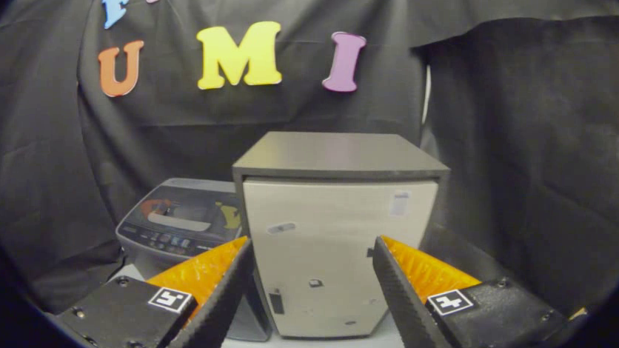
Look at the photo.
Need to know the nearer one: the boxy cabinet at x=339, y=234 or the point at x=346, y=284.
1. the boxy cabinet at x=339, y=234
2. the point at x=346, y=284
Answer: 1.
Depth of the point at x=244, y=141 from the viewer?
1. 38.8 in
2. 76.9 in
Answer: 1.
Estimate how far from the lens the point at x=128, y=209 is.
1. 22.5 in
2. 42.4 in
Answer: 2.
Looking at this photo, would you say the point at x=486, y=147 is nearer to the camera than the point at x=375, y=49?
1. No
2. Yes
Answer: 2.
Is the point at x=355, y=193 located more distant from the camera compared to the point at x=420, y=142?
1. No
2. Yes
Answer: 1.
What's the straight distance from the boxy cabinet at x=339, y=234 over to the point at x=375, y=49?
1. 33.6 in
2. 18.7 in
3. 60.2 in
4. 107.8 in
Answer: 1.
